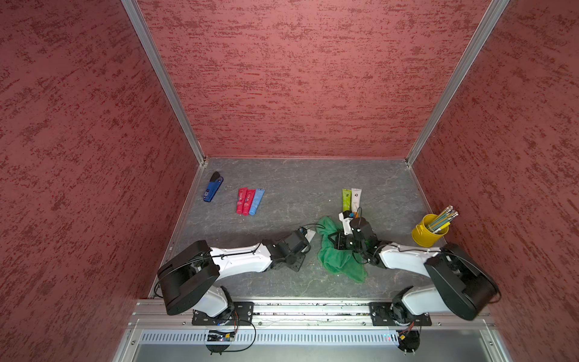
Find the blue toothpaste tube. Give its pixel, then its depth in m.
(258, 195), 1.059 m
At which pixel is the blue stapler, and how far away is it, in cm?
(216, 180), 112.1 cm
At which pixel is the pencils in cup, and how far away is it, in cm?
(442, 220), 84.0 cm
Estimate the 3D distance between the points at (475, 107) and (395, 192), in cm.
46.9
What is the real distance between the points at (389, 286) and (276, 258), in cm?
49.1
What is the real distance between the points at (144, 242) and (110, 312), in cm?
22.6
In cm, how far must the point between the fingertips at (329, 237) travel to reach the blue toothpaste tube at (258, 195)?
38.9
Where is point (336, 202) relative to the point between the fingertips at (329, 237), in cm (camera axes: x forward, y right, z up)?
14.1, 5.2, 12.9
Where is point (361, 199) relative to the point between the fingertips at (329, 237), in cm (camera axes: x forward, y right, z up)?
14.4, 17.4, 14.4
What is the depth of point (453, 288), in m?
0.44
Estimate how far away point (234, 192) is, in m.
1.09
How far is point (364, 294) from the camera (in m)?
0.80
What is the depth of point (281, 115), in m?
1.04
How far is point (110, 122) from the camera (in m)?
0.66
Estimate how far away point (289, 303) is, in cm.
79.1
